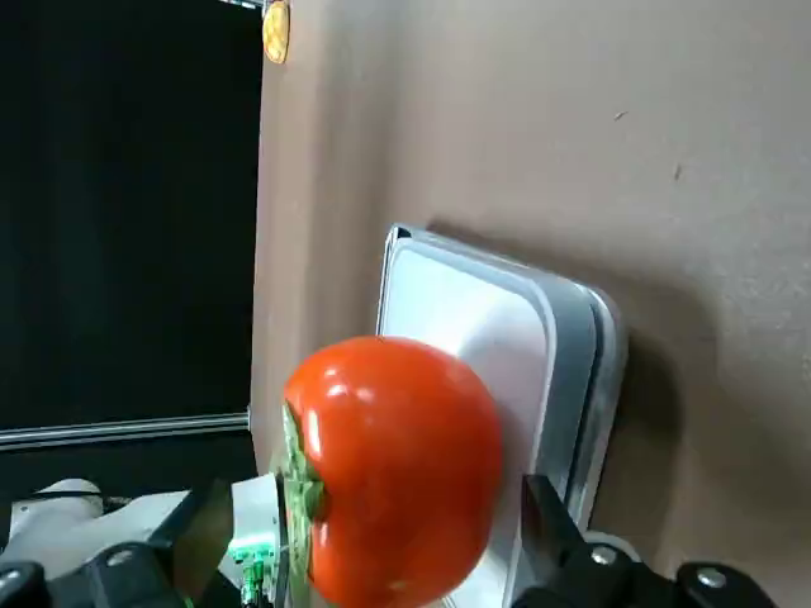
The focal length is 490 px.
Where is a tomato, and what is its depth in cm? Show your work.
Location: (395, 421)
Edge pixels: (318, 482), (500, 457)
Apparent size = √((500 − 318)² + (482 − 457)²) = 184 px
True size ≈ 5.6 cm
Distance from the camera = focal length × true size ÷ apparent size = 490 × 5.6 ÷ 184 = 14.9 cm
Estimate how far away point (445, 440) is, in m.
0.141
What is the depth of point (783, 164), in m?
0.120
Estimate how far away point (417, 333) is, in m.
0.230
